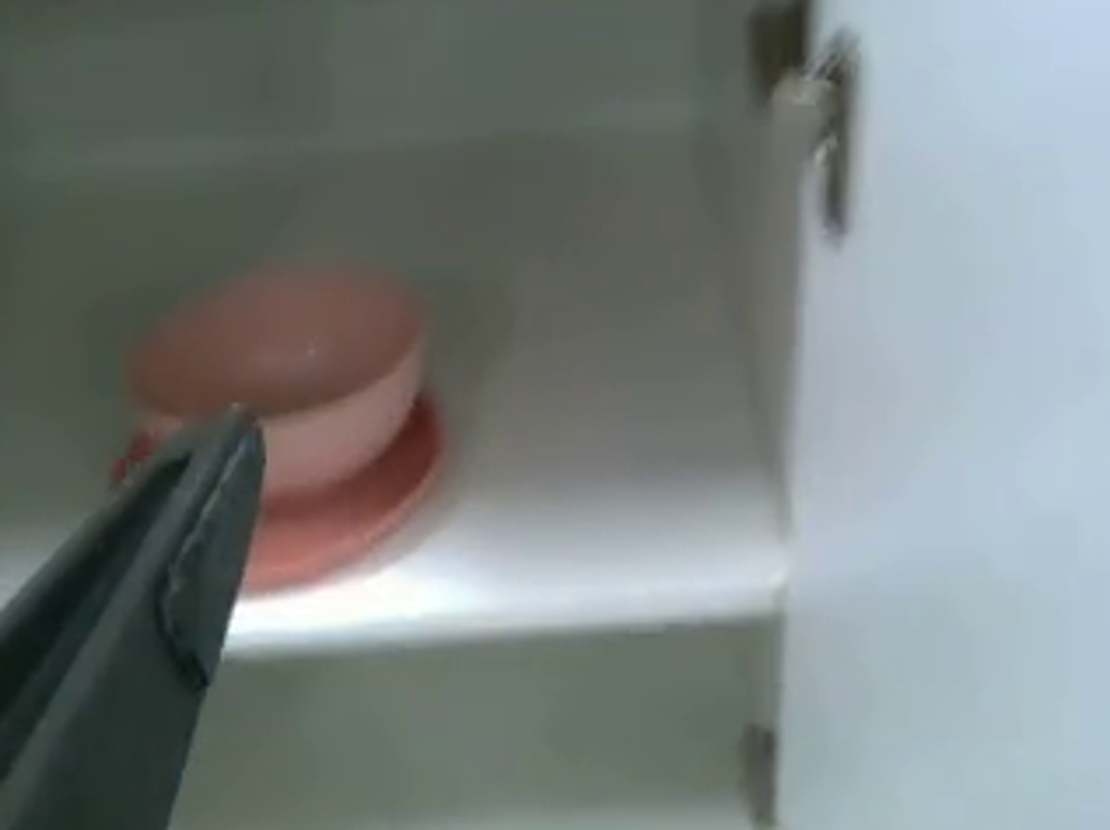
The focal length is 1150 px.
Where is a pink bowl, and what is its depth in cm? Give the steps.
Position in the image: (299, 344)
Edges: (131, 385), (418, 385)
Size in pixels = 418 − 131 = 287 px
Physical size ≈ 13.8 cm
Distance = focal length × physical size ÷ size in pixels = 1150 × 13.8 ÷ 287 = 55.3 cm
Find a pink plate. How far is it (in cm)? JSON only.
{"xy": [323, 527], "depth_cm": 52.0}
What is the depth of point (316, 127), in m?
0.815
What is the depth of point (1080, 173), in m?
0.212
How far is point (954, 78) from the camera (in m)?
0.254
